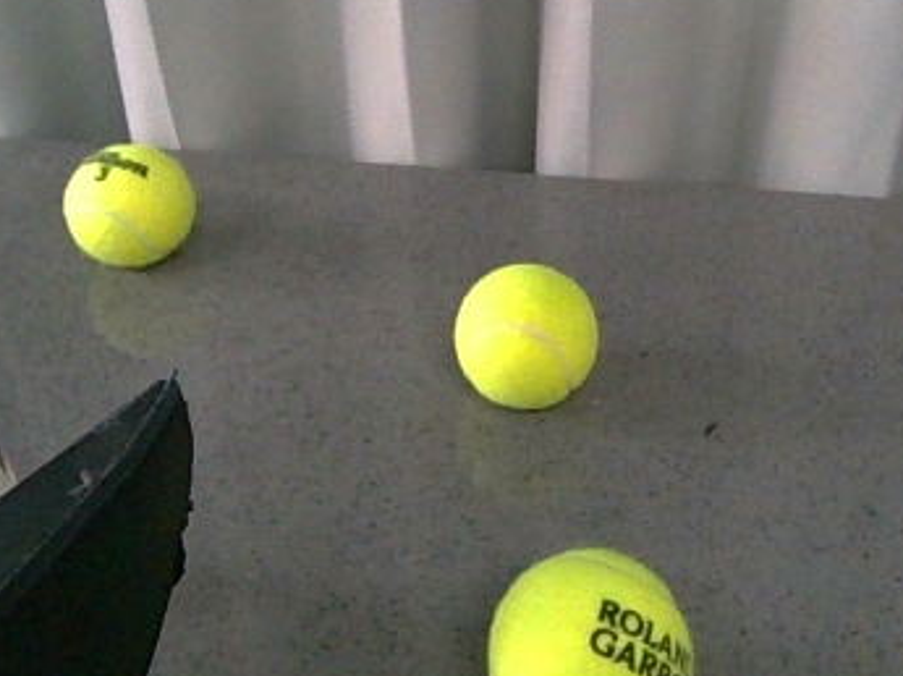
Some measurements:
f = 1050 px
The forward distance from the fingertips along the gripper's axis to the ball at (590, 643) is 12.5 centimetres.
